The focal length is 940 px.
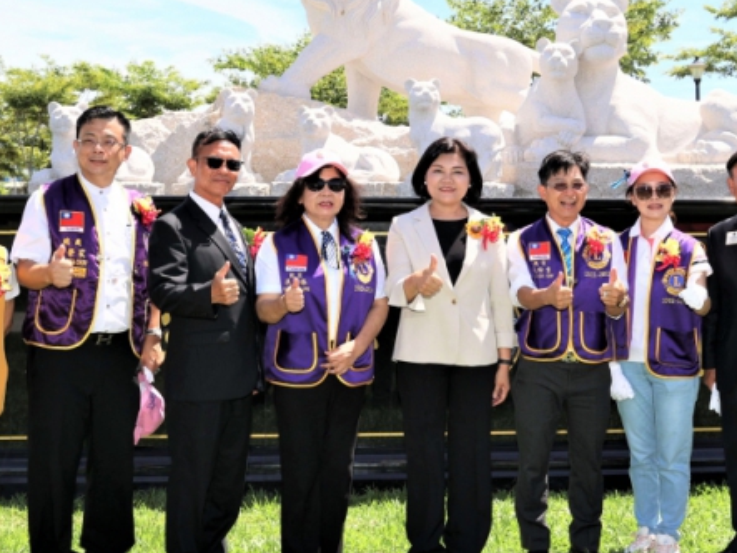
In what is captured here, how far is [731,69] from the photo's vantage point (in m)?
22.2

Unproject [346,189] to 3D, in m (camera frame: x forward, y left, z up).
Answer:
(3.57, 0.08, 0.33)

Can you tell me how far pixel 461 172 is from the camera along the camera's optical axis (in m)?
3.52

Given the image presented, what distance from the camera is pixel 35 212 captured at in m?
3.43

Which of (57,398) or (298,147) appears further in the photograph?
(298,147)

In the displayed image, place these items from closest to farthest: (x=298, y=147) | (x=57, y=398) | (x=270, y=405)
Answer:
(x=57, y=398)
(x=270, y=405)
(x=298, y=147)

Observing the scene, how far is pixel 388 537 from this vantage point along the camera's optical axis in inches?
168

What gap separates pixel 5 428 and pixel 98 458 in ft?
5.89

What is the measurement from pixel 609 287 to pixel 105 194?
1.91 metres

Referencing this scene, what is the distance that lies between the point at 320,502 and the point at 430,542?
452mm

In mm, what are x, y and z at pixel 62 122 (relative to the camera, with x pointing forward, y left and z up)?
(6166, 1977, 1001)

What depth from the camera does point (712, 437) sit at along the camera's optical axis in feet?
17.2

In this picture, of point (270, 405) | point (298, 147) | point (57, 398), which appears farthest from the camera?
point (298, 147)

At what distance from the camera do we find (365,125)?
6.80 m

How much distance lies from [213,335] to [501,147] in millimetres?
3132

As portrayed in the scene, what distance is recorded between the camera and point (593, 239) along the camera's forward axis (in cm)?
362

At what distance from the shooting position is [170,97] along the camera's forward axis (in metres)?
21.5

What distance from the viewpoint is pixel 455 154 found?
139 inches

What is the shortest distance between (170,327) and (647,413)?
1921mm

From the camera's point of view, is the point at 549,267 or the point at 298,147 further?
the point at 298,147

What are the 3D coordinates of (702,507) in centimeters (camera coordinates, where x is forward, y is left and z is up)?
(462, -167, -115)

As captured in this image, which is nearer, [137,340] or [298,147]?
[137,340]

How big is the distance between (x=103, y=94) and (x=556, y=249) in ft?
62.0
